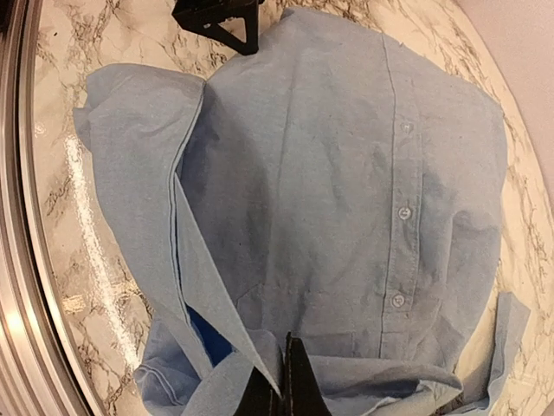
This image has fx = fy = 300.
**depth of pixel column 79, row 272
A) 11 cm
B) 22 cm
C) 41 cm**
B

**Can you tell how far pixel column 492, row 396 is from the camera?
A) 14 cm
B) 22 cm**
B

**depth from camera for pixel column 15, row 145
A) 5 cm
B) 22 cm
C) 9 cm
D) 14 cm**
B

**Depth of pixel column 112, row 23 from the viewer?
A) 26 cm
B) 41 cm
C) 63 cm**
A

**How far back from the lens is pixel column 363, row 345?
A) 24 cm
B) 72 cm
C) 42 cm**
A

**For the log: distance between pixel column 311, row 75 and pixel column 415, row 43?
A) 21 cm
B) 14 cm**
A

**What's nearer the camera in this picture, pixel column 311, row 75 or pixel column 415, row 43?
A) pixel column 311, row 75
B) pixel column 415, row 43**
A

